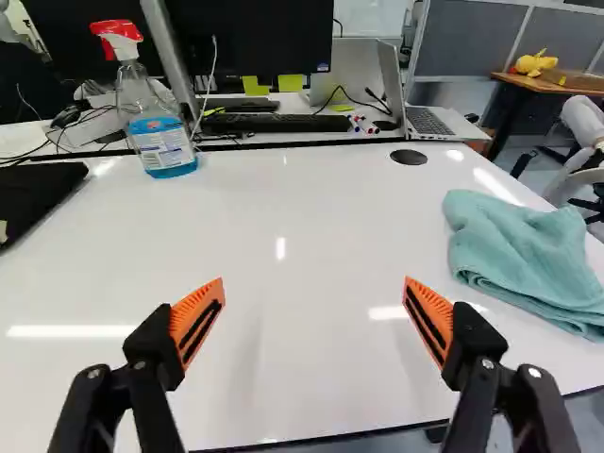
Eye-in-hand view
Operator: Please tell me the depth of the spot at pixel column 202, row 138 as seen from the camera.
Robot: 636 millimetres
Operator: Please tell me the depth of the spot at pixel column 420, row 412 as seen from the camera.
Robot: 188 millimetres
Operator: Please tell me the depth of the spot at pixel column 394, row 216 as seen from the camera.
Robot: 388 millimetres
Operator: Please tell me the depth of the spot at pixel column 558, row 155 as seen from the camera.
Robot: 2238 millimetres
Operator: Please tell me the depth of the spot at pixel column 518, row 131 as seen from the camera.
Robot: 2236 millimetres
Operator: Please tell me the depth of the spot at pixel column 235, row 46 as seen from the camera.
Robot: 570 millimetres
